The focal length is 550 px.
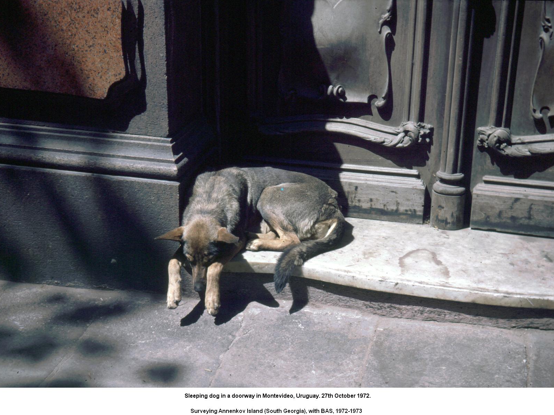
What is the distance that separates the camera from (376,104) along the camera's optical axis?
5047mm

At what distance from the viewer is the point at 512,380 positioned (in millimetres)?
3665

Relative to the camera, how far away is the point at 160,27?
4265 millimetres

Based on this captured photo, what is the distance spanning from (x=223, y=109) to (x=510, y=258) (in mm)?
2920

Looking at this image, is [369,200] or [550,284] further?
[369,200]

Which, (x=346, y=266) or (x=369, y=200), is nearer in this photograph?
(x=346, y=266)

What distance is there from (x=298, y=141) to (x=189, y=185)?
4.22 ft

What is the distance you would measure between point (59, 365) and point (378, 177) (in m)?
3.17

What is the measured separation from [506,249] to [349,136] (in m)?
1.72

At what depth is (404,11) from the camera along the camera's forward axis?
15.6ft

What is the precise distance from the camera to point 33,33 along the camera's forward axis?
4.47m

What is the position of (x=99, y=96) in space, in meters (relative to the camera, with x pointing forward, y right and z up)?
(4.45, -1.43, 0.90)

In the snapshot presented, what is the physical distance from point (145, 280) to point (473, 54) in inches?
134

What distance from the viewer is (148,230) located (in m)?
4.63

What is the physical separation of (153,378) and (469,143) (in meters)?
3.31

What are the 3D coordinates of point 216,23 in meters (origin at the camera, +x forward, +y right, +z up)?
(4.99, -0.54, 1.67)

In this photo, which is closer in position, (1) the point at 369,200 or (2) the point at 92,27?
(2) the point at 92,27

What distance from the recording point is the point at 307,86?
5.21m

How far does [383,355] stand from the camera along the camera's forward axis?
396cm

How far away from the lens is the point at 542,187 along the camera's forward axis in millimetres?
4802

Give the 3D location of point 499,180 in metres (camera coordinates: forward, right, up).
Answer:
(4.91, 1.98, 0.25)
